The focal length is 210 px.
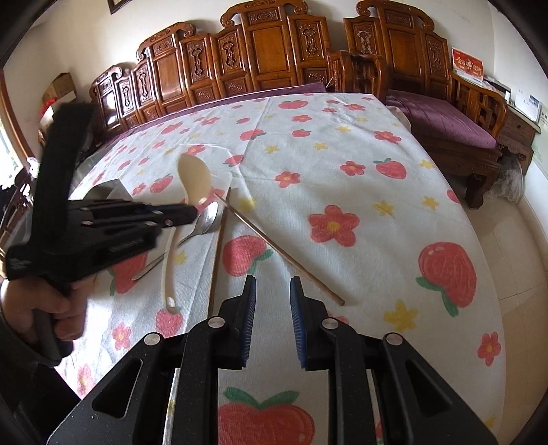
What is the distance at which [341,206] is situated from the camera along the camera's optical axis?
233 millimetres

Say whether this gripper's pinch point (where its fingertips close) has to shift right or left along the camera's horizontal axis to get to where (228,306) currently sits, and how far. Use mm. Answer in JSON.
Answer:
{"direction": "left", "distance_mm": 22}

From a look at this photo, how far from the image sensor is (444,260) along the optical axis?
16.4 cm

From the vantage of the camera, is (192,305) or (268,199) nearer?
(192,305)

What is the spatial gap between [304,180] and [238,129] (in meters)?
0.245

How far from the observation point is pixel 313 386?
0.413 ft

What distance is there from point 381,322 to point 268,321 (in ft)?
0.313

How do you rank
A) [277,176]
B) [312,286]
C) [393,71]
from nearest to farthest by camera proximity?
[312,286], [277,176], [393,71]

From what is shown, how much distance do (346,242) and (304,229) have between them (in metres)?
0.047

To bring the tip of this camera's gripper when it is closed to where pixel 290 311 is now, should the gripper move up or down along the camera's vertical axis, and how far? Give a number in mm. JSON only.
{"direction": "down", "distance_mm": 32}

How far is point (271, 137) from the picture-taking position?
36.8cm

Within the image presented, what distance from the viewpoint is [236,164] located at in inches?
12.84

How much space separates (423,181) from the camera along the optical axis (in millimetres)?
237

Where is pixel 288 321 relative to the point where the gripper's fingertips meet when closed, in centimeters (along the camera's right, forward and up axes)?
(1.2, 3.4, -3.9)

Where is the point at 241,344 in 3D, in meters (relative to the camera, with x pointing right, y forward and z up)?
(-0.012, 0.071, -0.043)

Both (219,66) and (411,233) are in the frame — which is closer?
(411,233)

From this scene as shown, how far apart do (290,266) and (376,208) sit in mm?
122

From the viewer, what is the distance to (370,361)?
0.210ft

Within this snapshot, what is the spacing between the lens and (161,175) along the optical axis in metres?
0.361

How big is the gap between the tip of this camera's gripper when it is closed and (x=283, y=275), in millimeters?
63

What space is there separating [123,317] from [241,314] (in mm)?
197

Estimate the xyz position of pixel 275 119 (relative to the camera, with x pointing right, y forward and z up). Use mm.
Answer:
(6, 423, 246)

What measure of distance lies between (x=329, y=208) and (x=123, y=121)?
1.882 metres

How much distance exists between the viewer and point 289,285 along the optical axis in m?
0.184

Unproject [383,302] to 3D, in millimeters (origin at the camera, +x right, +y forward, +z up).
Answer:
(95, 157, -62)

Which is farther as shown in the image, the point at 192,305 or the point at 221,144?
the point at 221,144

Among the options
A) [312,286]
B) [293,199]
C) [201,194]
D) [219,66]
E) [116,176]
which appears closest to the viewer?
[312,286]
